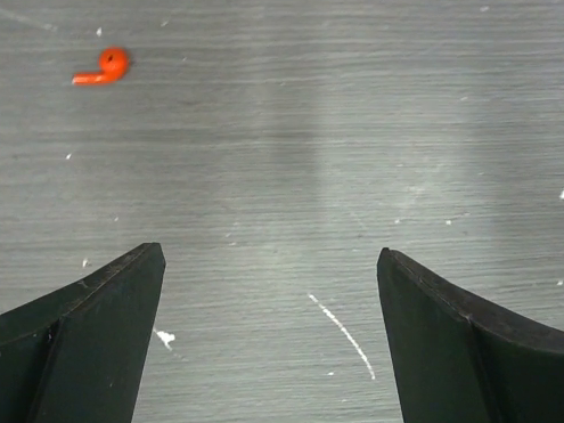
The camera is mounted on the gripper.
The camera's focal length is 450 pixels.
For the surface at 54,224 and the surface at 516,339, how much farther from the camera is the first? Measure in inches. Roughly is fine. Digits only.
7
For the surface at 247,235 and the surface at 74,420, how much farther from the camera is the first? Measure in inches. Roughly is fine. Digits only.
8
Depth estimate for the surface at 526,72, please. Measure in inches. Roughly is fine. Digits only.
11
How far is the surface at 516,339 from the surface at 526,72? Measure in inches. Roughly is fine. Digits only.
10
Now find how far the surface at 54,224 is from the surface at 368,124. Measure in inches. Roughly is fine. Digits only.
8
